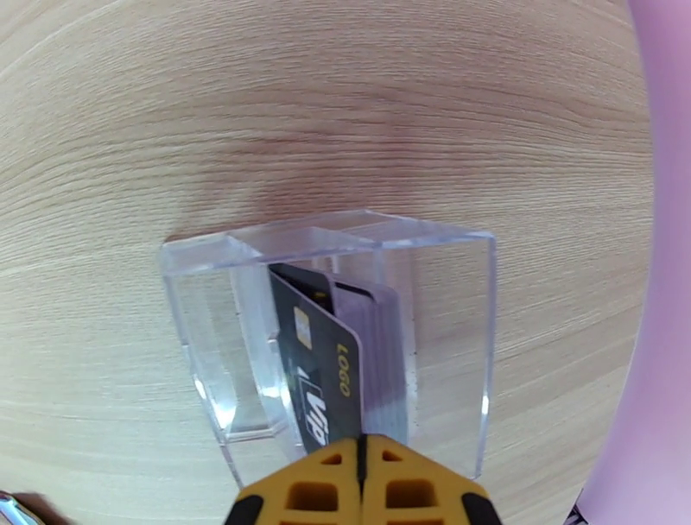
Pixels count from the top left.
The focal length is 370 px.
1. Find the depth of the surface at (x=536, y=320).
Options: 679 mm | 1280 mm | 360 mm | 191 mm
191 mm
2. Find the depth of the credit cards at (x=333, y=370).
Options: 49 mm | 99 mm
99 mm
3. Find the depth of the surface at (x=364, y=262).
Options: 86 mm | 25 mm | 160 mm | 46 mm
160 mm
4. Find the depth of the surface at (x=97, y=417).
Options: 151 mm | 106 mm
151 mm
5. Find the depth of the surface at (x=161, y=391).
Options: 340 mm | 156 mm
156 mm
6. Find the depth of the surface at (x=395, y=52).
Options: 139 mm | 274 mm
139 mm
